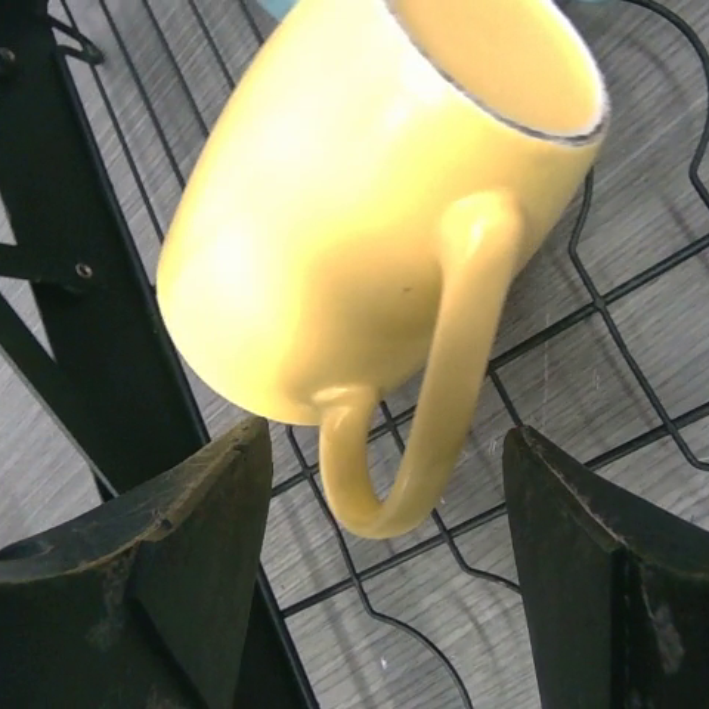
Q: Along the gripper's pointing direction, how far is the fingertip plane from the yellow cup at (395, 161)? Round it. Don't use digits.
A: two centimetres
